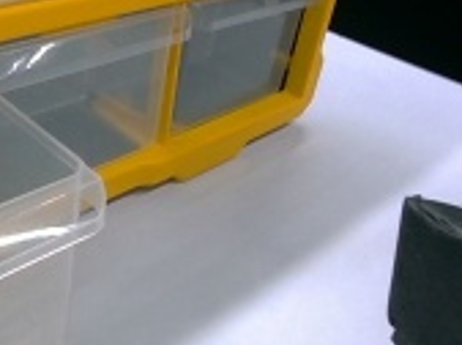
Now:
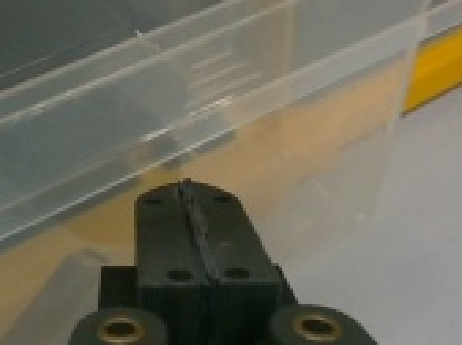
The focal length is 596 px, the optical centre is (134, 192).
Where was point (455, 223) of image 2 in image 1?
[92, 292]
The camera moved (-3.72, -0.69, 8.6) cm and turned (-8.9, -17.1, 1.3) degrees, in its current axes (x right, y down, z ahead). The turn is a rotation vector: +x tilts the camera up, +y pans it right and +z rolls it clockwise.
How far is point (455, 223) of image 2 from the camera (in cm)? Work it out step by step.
Match in image 1: (92, 292)
Lens distortion: small
Corrected for the turn = (92, 292) rotated by (8.9, 17.1, -1.3) degrees = (273, 198)
Shift in x = 273 - 455 = -182 px
Pixels from centre = 273 - 134 = 139 px
Depth = (focal length · move right - pixels from centre · move ahead) / shift = (596 · (-3.72) - 139 · 8.6) / (-182) = (-2217.12 - 1195.4) / (-182) = -3412.52 / (-182) = 18.8 cm
